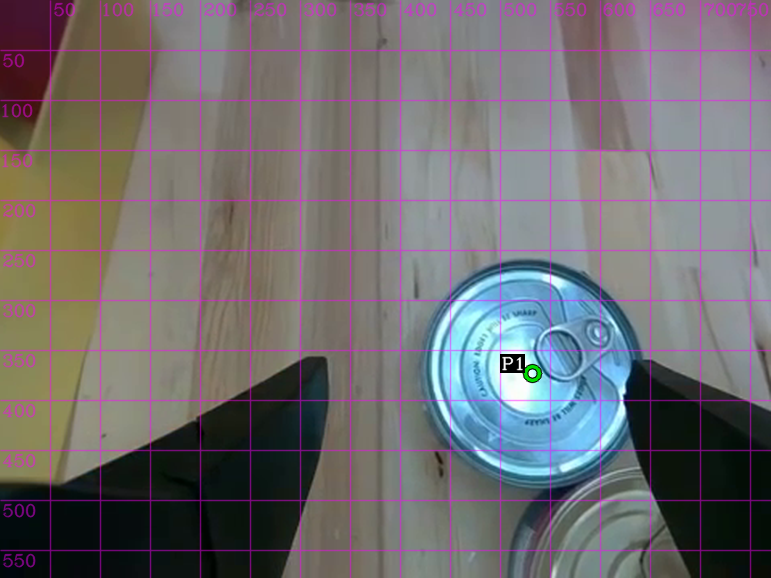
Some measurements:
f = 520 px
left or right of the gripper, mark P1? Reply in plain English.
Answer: To grasp mark P1, the jaws have to slide right.
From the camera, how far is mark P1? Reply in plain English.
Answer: In this image, the depth of mark P1 is roughly 19.6 cm.
